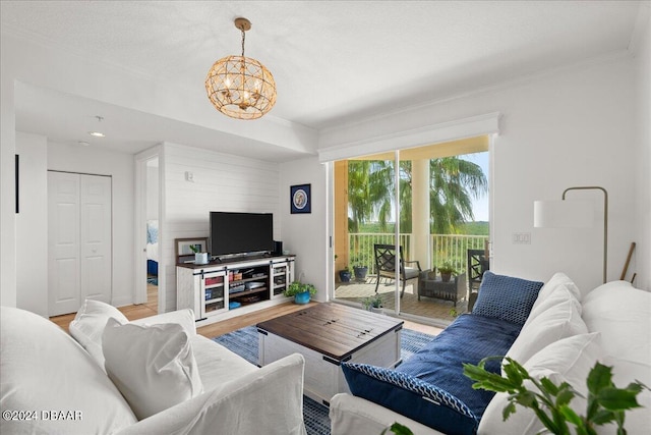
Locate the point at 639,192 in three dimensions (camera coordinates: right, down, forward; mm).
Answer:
(2424, -196, 2398)

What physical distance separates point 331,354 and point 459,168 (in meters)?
2.64

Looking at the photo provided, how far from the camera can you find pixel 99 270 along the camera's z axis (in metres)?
4.46

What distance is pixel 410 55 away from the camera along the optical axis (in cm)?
266

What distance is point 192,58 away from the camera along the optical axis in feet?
8.84

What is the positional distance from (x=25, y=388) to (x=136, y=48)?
8.41 ft

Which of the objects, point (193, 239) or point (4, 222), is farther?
point (193, 239)

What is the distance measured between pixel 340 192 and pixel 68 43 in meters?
3.44

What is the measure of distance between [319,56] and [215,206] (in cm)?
275

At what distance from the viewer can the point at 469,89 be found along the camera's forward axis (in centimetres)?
336

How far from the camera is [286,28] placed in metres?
2.29

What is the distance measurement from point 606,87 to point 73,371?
4.06 meters

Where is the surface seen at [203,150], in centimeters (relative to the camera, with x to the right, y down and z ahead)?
(-173, -96, 442)

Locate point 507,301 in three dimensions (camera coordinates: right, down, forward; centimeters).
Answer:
(148, 68, 253)

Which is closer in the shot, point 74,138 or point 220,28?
point 220,28

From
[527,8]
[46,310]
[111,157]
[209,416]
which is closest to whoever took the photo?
[209,416]

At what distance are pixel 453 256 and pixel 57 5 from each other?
13.6 ft

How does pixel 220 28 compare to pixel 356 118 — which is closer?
pixel 220 28

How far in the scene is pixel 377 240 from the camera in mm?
4398

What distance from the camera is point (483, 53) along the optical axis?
8.72 feet

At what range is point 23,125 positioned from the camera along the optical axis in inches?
135

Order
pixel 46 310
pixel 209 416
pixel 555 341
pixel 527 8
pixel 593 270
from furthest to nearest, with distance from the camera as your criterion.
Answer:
1. pixel 46 310
2. pixel 593 270
3. pixel 527 8
4. pixel 555 341
5. pixel 209 416

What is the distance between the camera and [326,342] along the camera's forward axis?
2.23 m
